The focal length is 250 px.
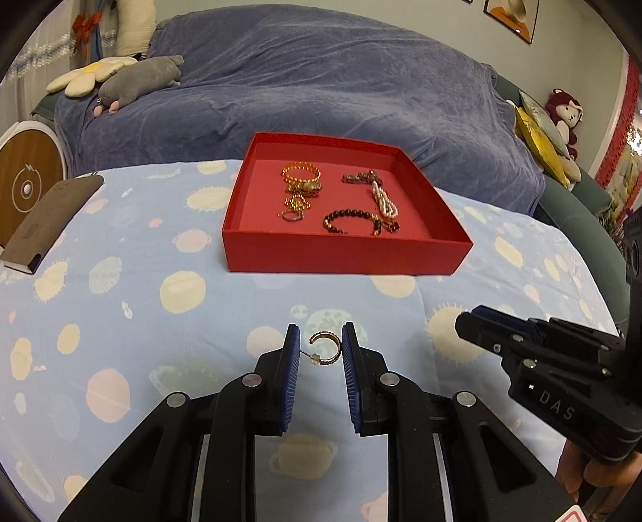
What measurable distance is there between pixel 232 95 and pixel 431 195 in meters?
0.81

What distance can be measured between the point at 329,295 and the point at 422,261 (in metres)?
0.10

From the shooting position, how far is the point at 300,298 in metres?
0.21

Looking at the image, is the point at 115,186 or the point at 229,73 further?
the point at 229,73

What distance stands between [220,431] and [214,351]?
0.13m

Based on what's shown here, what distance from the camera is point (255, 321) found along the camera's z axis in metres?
0.19

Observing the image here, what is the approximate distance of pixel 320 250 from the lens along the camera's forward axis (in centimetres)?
21.1

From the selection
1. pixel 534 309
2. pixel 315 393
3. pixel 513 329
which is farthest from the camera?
pixel 534 309

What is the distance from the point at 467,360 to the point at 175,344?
25.1cm

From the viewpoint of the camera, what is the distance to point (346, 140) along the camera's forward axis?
0.37 m

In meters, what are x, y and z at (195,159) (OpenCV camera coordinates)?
(-0.421, -0.344, 0.722)

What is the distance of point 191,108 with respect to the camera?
63.8cm

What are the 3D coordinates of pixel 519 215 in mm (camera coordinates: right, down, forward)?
(461, -111, 444)

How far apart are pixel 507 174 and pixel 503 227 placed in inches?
27.17

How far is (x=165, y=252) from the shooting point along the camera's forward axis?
0.22 metres

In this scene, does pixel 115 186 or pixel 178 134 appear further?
pixel 178 134

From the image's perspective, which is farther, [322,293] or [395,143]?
[395,143]

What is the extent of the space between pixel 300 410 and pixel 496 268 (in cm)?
30.4

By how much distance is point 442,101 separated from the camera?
95.4 cm

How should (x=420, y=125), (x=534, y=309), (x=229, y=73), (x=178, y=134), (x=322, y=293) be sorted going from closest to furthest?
(x=322, y=293) → (x=534, y=309) → (x=178, y=134) → (x=420, y=125) → (x=229, y=73)

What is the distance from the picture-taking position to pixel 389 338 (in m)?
0.20

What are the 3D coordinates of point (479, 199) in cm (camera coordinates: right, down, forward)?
(63.9, -25.3, 84.8)

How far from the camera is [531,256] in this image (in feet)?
1.10
